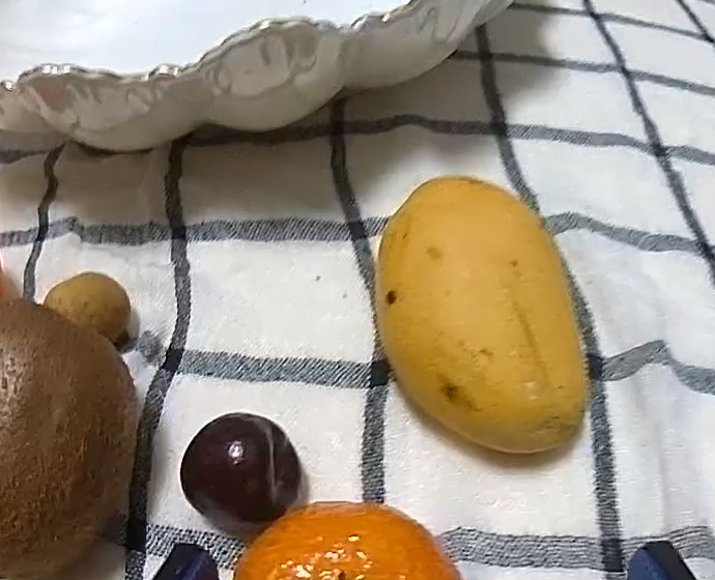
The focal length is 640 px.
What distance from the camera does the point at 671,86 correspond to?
25.0 centimetres

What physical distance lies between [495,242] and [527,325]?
0.073 feet

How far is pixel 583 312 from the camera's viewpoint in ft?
0.58

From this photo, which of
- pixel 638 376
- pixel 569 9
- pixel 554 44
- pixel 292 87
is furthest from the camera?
pixel 569 9

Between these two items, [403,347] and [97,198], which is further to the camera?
[97,198]

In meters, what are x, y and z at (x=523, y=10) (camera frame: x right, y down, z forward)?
(0.078, -0.141, 0.289)

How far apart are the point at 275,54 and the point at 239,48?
11 mm

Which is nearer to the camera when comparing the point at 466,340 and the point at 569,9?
the point at 466,340

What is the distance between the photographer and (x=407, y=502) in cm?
14.7

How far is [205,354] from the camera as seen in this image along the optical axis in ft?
0.58

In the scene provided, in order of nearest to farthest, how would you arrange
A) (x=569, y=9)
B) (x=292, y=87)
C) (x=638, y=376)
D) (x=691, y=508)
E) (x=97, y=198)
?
(x=691, y=508)
(x=638, y=376)
(x=292, y=87)
(x=97, y=198)
(x=569, y=9)

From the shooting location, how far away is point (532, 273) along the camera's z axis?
0.15m

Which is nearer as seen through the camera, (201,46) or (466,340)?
(466,340)

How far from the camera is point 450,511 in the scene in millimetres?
145

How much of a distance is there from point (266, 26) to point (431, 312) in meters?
0.08

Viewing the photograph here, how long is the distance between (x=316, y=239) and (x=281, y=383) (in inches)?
2.06

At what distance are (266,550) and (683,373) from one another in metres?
0.12

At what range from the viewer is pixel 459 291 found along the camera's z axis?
14.6cm

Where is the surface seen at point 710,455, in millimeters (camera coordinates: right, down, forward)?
(94, 42, 148)

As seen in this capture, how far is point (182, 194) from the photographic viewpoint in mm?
219

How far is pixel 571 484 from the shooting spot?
5.80 inches

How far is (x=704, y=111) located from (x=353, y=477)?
0.21 meters

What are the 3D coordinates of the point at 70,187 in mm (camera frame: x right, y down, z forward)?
(-109, -41, 225)
